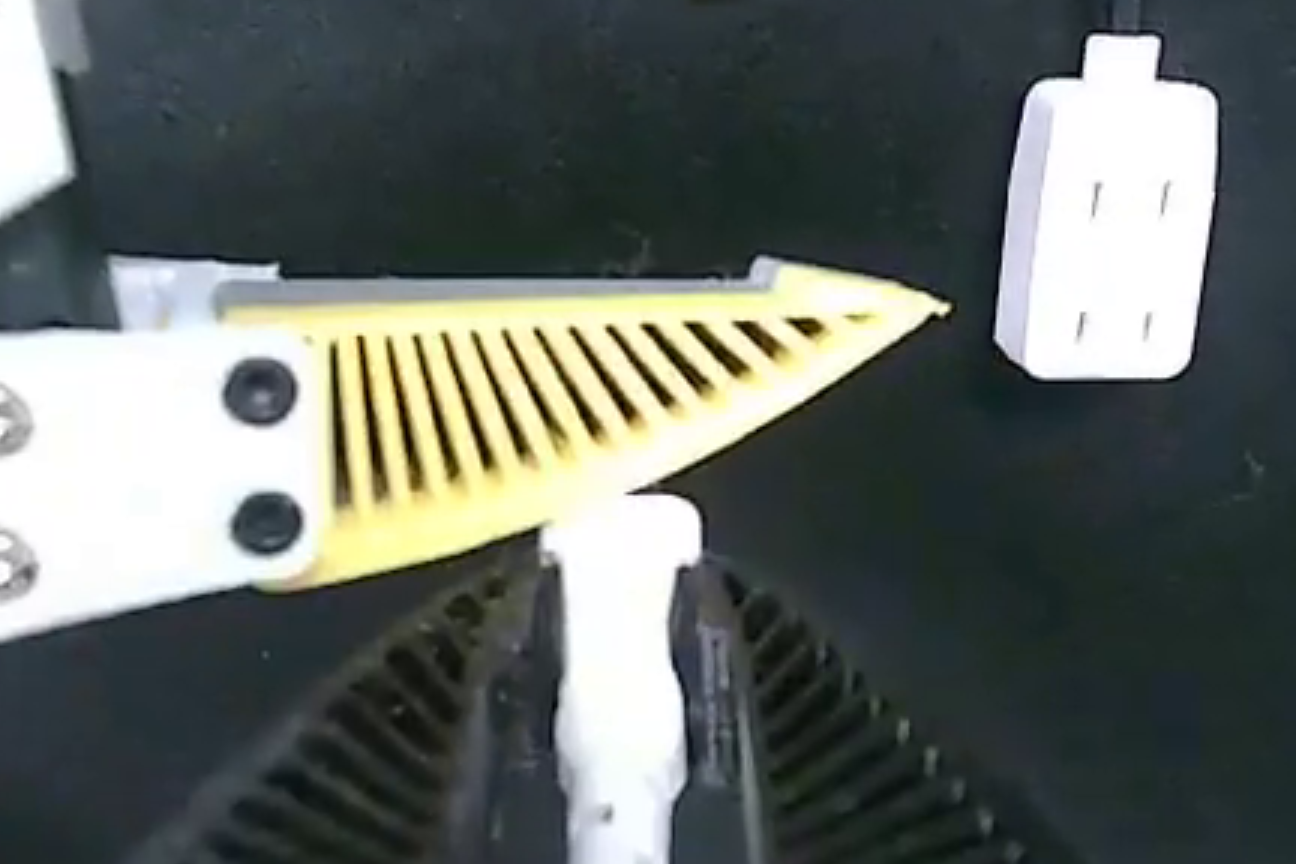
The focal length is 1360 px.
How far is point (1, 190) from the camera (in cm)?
8.6
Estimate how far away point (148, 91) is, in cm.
23.0
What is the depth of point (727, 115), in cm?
24.0
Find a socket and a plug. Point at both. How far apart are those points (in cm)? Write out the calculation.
Socket: pixel (1114, 229), depth ~ 23.1 cm
Plug: pixel (613, 763), depth ~ 12.1 cm
Difference in the image plane ~ 9.9 cm
Depth difference = 23.1 - 12.1 = 11.0 cm
Total distance = sqrt(difference in the image plane**2 + depth difference**2) = sqrt(9.9**2 + 11.0**2) = 14.8 cm
